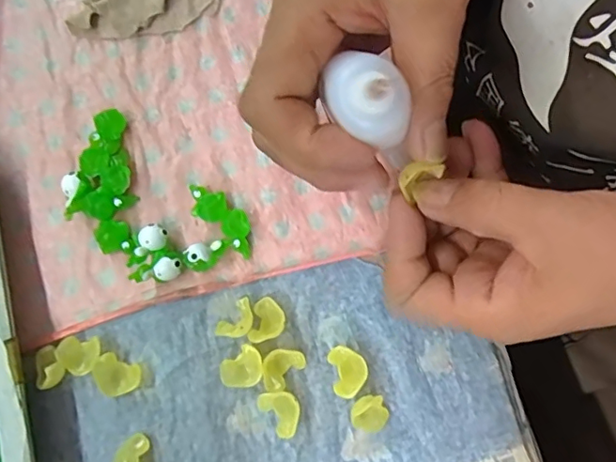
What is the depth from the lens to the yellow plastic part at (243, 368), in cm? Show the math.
Edges: (245, 343), (244, 388)
Physical size across the line of sight ≈ 2.3 cm
Apparent size = √((245 - 244)² + (388 - 343)²) = 45 px
Focal length ≈ 530 px
Depth = focal length · physical size / apparent size = 530 · 2.3 / 45 = 27.1 cm
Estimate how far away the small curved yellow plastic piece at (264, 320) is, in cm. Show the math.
Edges: (264, 297), (264, 341)
Physical size across the line of sight ≈ 2.3 cm
Apparent size = 341 - 297 = 44 px
Depth = focal length · physical size / apparent size = 530 · 2.3 / 44 = 27.7 cm
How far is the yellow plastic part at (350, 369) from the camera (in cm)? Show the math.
Edges: (347, 346), (347, 400)
Physical size across the line of sight ≈ 2.7 cm
Apparent size = 400 - 346 = 54 px
Depth = focal length · physical size / apparent size = 530 · 2.7 / 54 = 26.5 cm
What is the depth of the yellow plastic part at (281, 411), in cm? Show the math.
Edges: (282, 391), (282, 439)
Physical size across the line of sight ≈ 2.4 cm
Apparent size = 439 - 391 = 48 px
Depth = focal length · physical size / apparent size = 530 · 2.4 / 48 = 26.5 cm
